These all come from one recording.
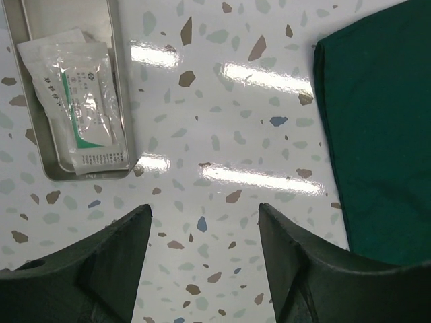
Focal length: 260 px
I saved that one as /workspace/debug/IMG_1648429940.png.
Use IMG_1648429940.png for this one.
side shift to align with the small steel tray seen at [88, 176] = left by 5 inches
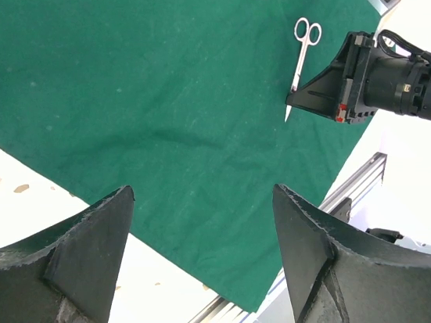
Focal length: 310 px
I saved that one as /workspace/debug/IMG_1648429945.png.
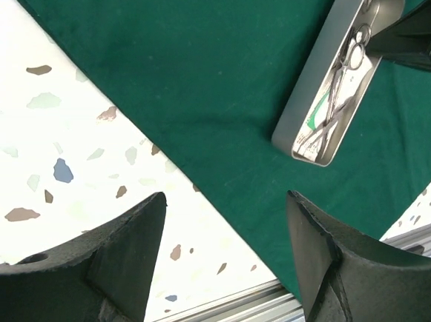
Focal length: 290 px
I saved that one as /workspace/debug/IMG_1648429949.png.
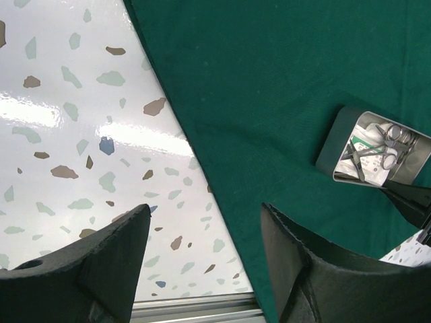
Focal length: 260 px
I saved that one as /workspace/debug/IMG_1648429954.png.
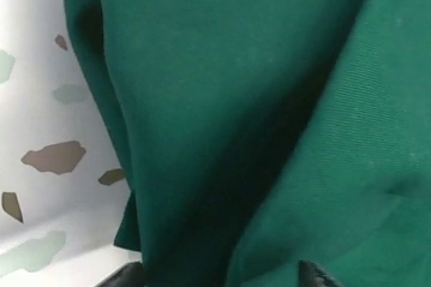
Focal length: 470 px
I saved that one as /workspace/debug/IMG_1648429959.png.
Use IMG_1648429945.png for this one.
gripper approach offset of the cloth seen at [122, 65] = 5 inches
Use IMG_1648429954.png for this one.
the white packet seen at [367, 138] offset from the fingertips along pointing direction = 7 inches
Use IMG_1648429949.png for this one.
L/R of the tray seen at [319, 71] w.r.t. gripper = right
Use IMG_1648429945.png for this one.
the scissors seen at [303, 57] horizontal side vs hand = right
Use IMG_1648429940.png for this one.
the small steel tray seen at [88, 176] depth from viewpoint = 11 inches
